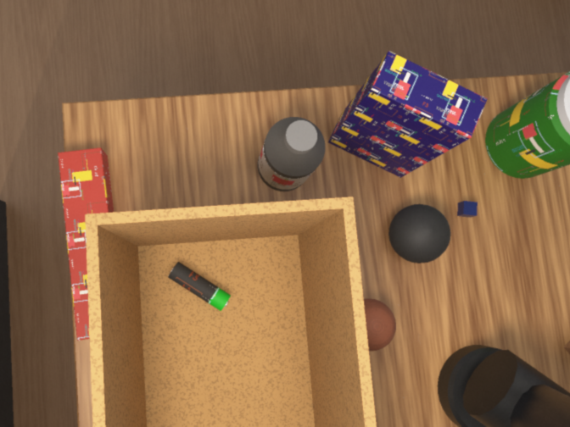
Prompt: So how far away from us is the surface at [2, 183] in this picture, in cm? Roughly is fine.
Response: 122 cm

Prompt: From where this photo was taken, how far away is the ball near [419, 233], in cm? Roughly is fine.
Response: 58 cm

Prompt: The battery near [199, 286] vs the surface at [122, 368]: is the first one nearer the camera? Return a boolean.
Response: false

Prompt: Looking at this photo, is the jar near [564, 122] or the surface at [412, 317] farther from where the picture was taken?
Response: the surface at [412, 317]

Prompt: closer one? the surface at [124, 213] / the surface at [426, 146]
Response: the surface at [124, 213]

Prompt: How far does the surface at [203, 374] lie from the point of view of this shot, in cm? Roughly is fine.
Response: 59 cm

